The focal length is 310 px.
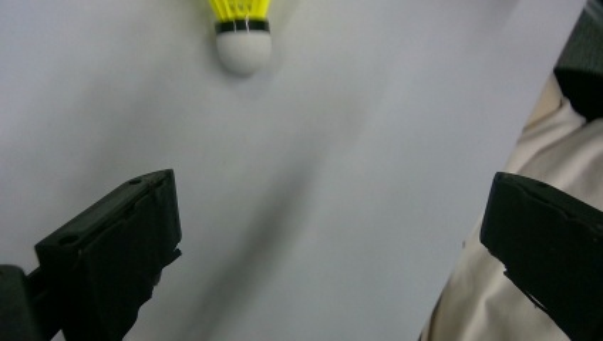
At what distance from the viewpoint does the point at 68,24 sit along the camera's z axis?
14.7 cm

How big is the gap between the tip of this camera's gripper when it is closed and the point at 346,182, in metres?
0.068

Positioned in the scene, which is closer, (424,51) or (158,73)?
(158,73)

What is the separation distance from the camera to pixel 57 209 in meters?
0.146

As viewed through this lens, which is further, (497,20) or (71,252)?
(497,20)

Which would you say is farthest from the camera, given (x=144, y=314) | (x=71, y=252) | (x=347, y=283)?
(x=347, y=283)

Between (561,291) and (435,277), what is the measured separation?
13.4 centimetres

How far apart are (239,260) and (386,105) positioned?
0.122 metres

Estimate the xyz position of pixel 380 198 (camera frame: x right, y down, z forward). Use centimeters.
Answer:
(4.8, 1.7, 18.3)

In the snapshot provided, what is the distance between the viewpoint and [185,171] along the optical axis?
159 millimetres

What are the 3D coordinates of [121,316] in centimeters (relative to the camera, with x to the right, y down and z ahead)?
(-3.8, 3.1, 6.4)

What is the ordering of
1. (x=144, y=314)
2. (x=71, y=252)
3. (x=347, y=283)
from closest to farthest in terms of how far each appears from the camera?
(x=71, y=252)
(x=144, y=314)
(x=347, y=283)

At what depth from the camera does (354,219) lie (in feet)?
0.590

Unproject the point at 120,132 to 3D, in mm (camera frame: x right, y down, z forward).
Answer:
(-89, -18, 152)

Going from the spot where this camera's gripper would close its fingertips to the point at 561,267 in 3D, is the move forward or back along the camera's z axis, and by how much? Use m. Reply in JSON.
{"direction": "back", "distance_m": 0.046}

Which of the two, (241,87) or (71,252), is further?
(241,87)

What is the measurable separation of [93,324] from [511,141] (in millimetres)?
235

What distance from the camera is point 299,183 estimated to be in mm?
172

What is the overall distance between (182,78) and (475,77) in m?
0.178

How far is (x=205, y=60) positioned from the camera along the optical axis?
6.33 inches

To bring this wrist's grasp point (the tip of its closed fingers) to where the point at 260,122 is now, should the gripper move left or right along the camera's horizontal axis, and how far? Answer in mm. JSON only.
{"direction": "left", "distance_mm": 32}

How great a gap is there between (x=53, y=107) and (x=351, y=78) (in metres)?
0.153

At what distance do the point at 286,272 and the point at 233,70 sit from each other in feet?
0.364

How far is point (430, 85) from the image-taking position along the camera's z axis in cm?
18.9

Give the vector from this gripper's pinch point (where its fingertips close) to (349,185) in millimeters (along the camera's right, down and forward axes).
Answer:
(18, 2, 66)

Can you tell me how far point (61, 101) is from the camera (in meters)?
0.146

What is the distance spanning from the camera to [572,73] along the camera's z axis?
311 millimetres
